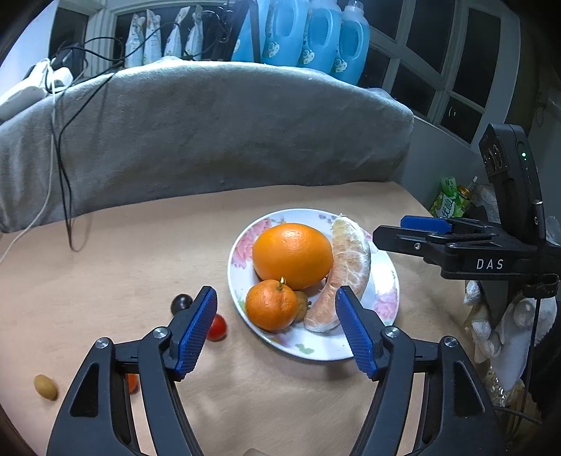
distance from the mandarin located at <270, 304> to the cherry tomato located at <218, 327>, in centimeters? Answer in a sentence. The vector from the mandarin located at <270, 304> to the cherry tomato located at <218, 327> has a length of 5.3 centimeters.
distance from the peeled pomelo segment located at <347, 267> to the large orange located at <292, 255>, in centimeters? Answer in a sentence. The vector from the peeled pomelo segment located at <347, 267> to the large orange located at <292, 255> has a length of 5.0 centimeters.
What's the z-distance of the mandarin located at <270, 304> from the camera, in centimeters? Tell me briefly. The depth of the mandarin located at <270, 304> is 14.9 centimeters.
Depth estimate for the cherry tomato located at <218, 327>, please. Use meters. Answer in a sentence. Seen from the camera, the cherry tomato located at <218, 327> lies at a depth of 0.162 meters.
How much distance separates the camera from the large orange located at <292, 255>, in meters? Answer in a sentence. The range from the camera to the large orange located at <292, 255> is 0.181 meters.
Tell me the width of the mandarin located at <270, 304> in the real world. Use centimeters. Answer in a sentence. The breadth of the mandarin located at <270, 304> is about 4.0 centimeters.
